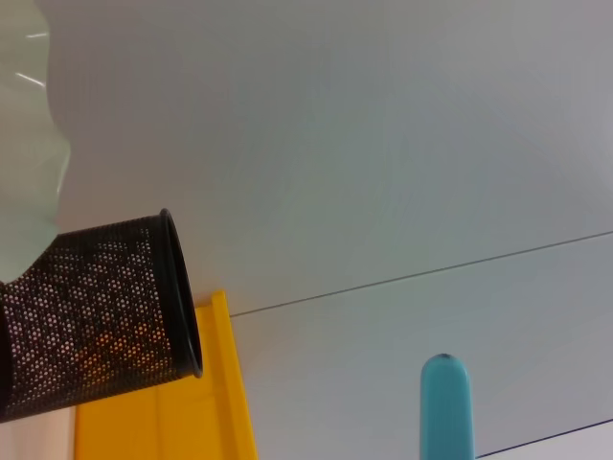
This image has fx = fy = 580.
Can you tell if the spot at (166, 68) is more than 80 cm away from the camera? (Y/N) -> N.
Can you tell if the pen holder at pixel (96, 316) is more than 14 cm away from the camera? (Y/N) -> Y.
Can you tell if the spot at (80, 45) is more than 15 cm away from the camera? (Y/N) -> Y.
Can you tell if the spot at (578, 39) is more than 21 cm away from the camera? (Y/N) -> Y.
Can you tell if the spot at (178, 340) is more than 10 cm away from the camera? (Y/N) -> Y.
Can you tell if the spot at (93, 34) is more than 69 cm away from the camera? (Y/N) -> N.
